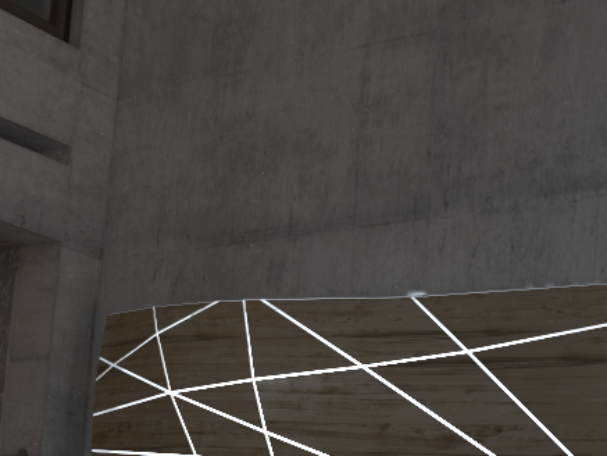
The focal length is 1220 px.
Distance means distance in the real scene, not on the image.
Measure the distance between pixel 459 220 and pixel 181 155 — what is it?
76.5 inches

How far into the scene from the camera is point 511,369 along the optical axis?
5.50m

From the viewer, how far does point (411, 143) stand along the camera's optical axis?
245 inches

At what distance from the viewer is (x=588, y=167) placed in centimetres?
559

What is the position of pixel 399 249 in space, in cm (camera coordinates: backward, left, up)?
(-609, -47, -11)

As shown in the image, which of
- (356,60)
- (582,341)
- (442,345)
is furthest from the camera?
(356,60)

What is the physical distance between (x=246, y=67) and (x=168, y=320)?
59.5 inches

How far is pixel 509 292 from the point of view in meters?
5.61

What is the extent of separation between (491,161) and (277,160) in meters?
1.32

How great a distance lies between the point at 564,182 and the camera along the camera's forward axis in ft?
18.5

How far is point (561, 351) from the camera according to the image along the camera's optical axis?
5.38 metres

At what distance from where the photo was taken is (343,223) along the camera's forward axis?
250 inches

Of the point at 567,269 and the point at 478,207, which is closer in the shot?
the point at 567,269

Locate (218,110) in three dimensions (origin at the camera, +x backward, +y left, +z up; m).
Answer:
(-7.08, 0.47, 0.64)

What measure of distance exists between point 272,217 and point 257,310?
634 millimetres

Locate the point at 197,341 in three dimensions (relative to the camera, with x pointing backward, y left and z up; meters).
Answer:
(-6.32, 0.55, -0.58)

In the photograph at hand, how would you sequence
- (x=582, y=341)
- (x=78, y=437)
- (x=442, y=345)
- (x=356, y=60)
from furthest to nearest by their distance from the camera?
1. (x=78, y=437)
2. (x=356, y=60)
3. (x=442, y=345)
4. (x=582, y=341)

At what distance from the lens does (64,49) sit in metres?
7.33

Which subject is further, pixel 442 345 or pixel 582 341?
pixel 442 345

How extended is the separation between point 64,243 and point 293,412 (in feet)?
6.40

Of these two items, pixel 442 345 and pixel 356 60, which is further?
pixel 356 60

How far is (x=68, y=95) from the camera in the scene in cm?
731

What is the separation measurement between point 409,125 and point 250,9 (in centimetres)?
138
